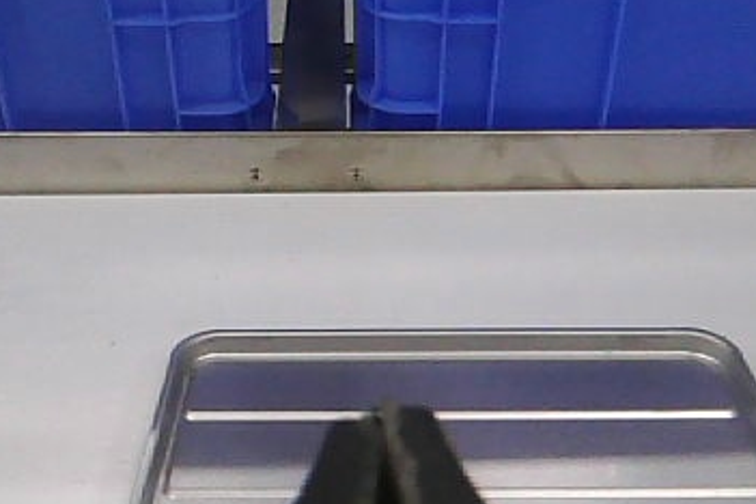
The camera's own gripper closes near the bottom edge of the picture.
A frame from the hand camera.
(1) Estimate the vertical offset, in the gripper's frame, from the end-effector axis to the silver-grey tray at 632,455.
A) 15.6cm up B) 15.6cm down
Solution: B
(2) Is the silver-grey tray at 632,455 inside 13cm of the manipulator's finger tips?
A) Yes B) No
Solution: B
